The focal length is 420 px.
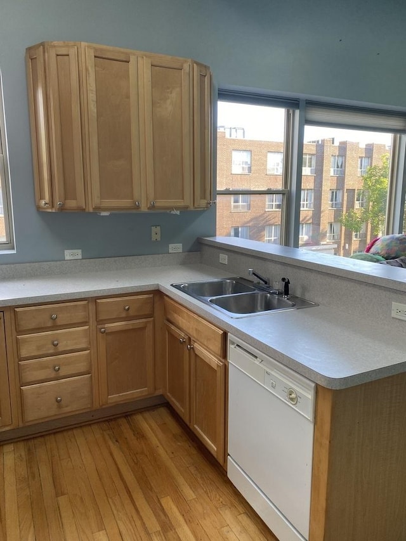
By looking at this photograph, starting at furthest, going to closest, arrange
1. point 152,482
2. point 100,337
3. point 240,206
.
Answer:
point 240,206
point 100,337
point 152,482

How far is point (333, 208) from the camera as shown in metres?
4.29

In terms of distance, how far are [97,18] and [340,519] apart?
121 inches

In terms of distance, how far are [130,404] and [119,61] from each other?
2193 mm

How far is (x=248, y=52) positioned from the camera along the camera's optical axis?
324 centimetres

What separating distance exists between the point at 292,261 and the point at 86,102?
1526 mm

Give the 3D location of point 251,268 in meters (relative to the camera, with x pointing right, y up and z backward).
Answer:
(0.32, 0.01, -2.74)

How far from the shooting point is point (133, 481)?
7.08ft

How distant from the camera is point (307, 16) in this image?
11.2 ft

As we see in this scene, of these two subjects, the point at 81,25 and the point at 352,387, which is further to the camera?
the point at 81,25

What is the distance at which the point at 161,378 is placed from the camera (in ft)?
9.07

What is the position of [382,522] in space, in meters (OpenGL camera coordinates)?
(0.68, -0.96, -1.58)

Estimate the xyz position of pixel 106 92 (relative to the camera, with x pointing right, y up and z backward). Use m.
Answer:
(-0.58, 1.07, -2.52)

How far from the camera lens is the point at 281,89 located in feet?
11.2

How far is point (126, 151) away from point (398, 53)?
292 cm

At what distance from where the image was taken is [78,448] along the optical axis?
2.45m

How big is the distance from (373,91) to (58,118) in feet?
9.53

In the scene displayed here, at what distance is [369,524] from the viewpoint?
1544 mm

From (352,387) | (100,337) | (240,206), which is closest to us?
(352,387)

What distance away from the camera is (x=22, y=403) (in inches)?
95.0

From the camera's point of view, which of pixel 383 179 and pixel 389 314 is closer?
pixel 389 314

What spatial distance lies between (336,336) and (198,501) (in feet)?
3.50
